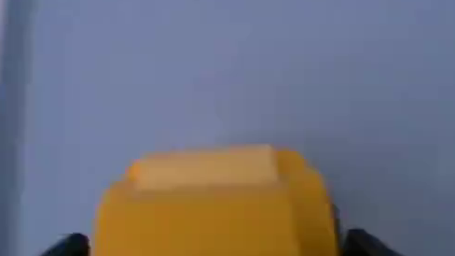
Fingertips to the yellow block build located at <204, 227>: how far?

27 mm

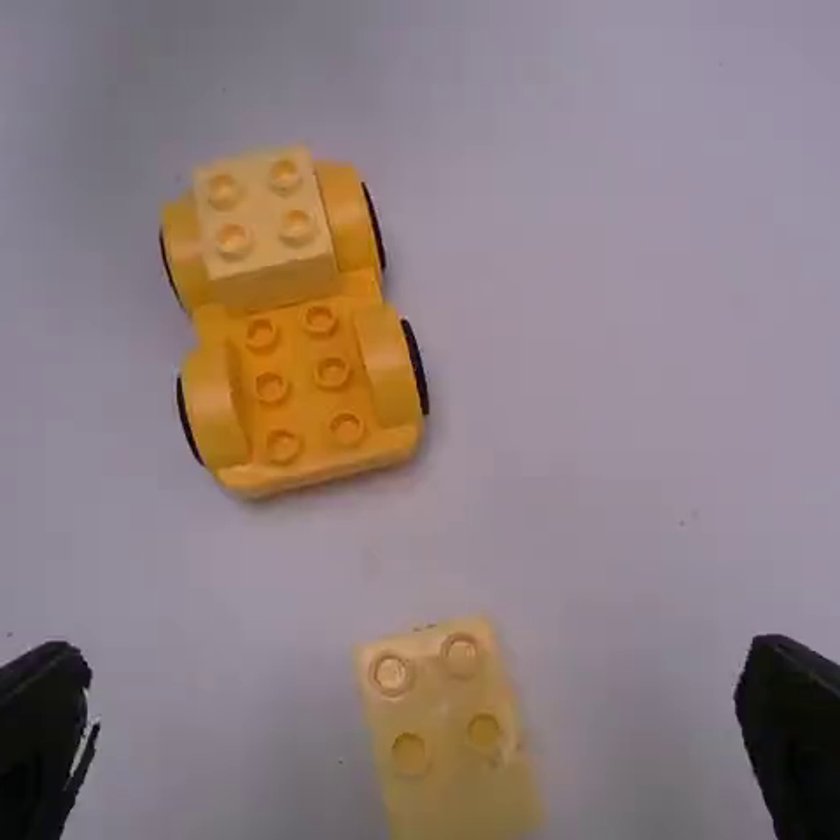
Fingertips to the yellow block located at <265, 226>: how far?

123 mm

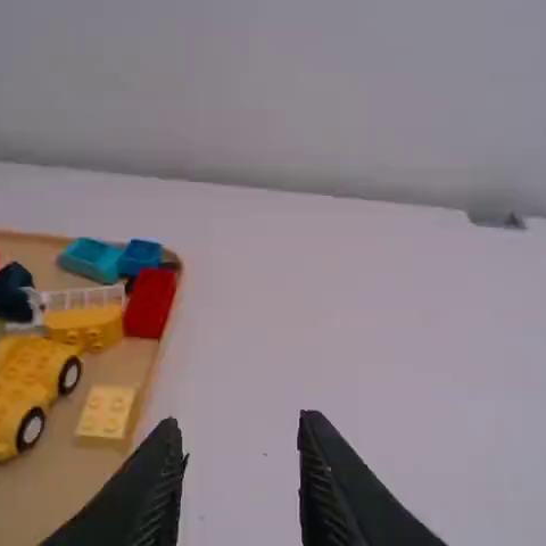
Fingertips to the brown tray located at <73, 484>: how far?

245 mm

